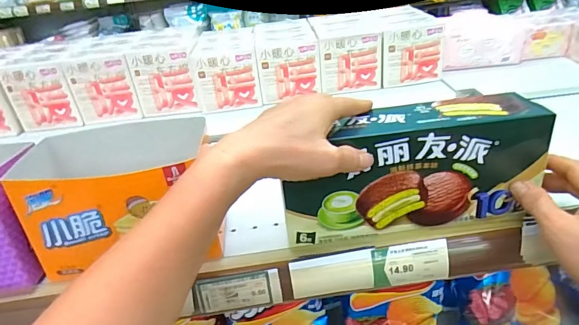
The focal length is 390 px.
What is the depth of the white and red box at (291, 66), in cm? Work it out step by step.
Edges: (282, 20), (293, 96)
Physical size ≈ 15.0 cm
Size in the image = √((293 − 282)² + (96 − 20)²) = 77 px
Depth = focal length × physical size / size in the image = 390 × 15.0 / 77 = 76.0 cm
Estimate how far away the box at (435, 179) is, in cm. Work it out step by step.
Edges: (282, 186), (549, 146)
Physical size ≈ 24.8 cm
Size in the image = √((549 − 282)² + (186 − 146)²) = 270 px
Depth = focal length × physical size / size in the image = 390 × 24.8 / 270 = 35.8 cm
